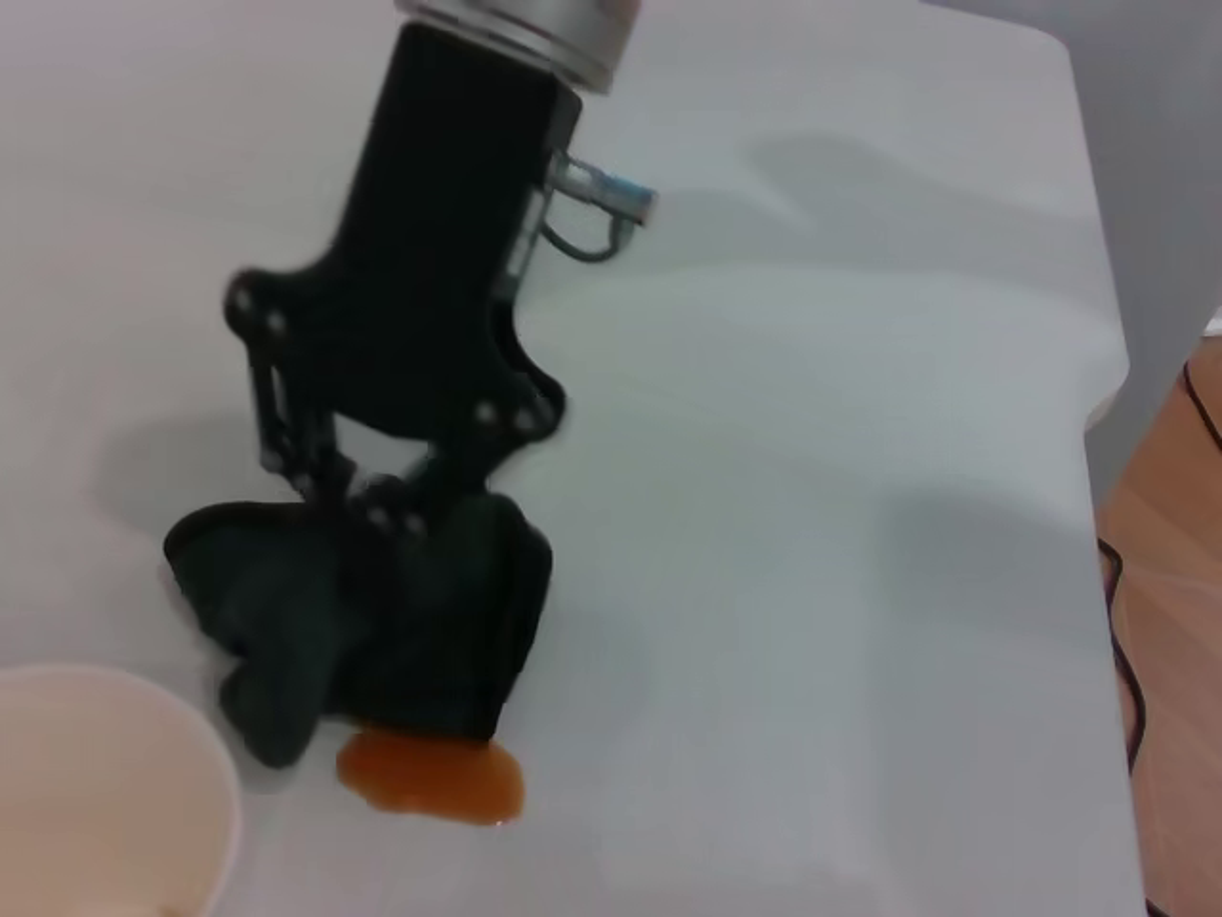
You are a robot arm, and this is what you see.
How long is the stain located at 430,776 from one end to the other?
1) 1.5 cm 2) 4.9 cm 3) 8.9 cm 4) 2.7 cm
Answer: 2
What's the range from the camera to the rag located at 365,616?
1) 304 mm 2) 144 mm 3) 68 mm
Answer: 1
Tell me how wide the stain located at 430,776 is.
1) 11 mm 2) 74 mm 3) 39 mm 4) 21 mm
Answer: 4
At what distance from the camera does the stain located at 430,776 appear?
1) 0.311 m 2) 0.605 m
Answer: 1
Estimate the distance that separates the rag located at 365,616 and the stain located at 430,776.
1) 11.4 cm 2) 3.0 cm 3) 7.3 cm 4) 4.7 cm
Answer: 4
